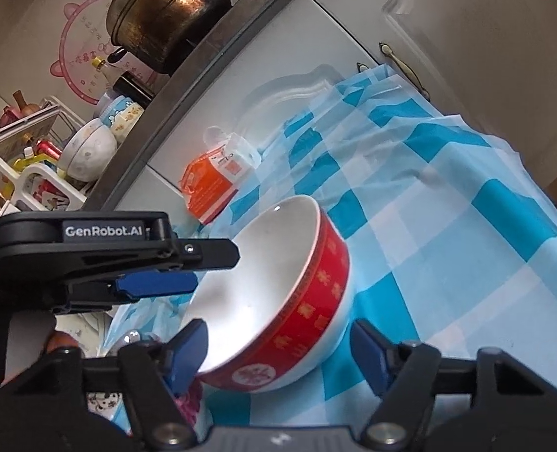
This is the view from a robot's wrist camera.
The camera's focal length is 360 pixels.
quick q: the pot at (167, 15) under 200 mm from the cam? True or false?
false
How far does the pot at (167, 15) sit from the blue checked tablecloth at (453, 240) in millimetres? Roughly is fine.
about 660 mm
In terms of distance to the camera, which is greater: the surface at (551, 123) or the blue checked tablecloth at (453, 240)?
the surface at (551, 123)
